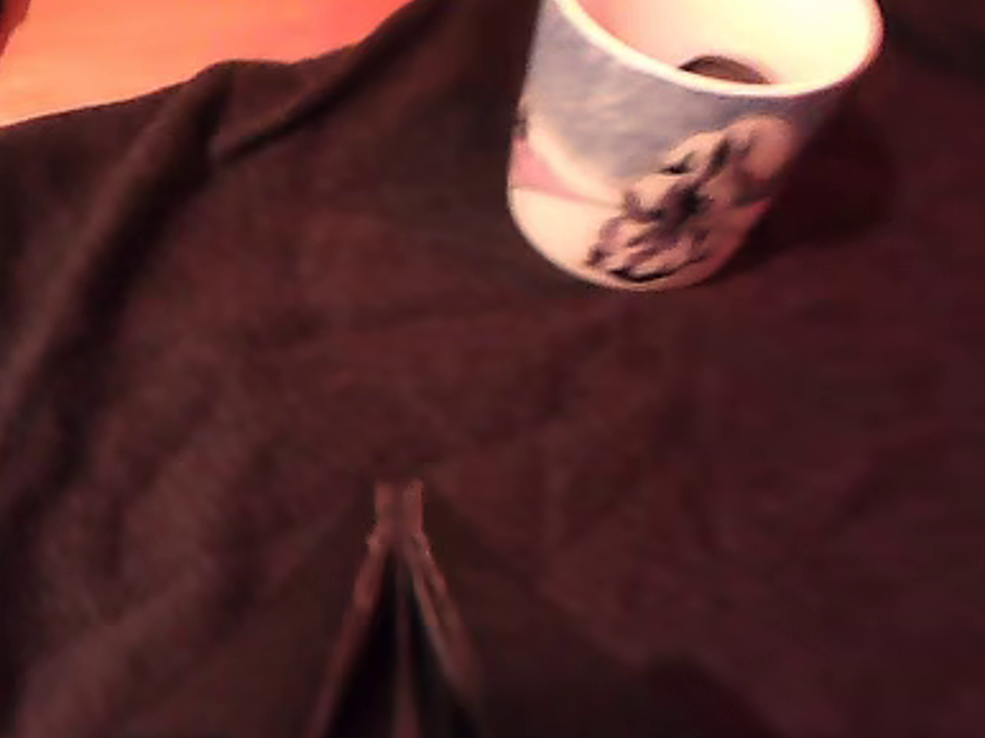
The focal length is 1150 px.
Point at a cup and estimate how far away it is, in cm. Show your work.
Location: (651, 162)
Edges: (543, 0), (784, 172)
Apparent size = sqrt((784 - 543)^2 + (172 - 0)^2) = 296 px
Actual size: about 7.5 cm
Distance = focal length * actual size / apparent size = 1150 * 7.5 / 296 = 29.1 cm
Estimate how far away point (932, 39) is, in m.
0.408
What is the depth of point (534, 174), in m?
0.323
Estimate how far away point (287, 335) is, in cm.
30.1
